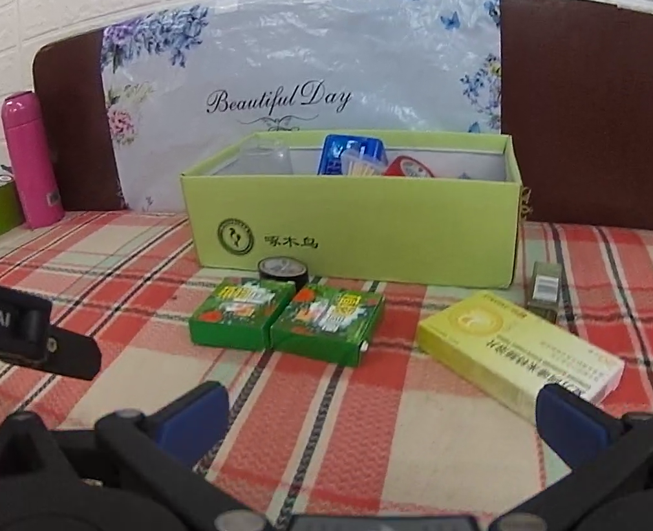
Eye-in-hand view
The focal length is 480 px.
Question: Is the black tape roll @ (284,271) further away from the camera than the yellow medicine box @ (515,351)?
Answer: Yes.

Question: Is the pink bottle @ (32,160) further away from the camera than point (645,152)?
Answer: Yes.

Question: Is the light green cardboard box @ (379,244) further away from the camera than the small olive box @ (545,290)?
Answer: Yes.

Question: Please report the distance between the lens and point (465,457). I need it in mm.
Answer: Estimated at 223 mm.

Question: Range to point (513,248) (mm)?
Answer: Close to 338 mm.

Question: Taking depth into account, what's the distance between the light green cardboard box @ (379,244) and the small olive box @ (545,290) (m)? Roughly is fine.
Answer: ~0.13 m

